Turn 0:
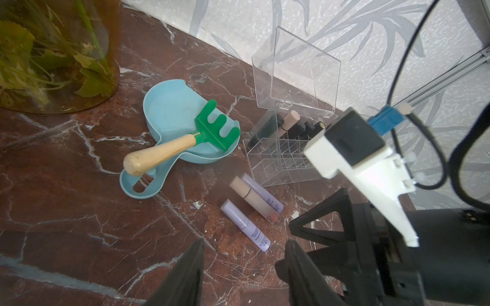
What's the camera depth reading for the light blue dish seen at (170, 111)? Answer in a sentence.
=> From the viewpoint of this photo, the light blue dish seen at (170, 111) is 268 mm away.
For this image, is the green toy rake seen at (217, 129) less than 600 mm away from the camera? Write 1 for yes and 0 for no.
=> 1
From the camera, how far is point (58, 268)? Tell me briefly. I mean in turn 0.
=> Point (58, 268) appears at a camera distance of 145 mm.
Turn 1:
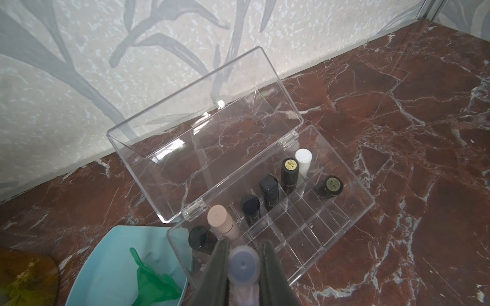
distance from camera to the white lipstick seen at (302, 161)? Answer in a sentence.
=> From the look of it, the white lipstick seen at (302, 161) is 197 mm from the camera.
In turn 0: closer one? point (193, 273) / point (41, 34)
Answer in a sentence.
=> In the comparison between point (193, 273) and point (41, 34), the closer to the camera is point (193, 273).
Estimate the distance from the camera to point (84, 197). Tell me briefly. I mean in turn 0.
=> Looking through the camera, point (84, 197) is about 174 mm away.
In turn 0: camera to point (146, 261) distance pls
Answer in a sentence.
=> Seen from the camera, point (146, 261) lies at a depth of 175 mm.
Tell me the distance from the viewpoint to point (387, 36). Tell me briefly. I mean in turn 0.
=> The distance from the camera to point (387, 36) is 491 mm.
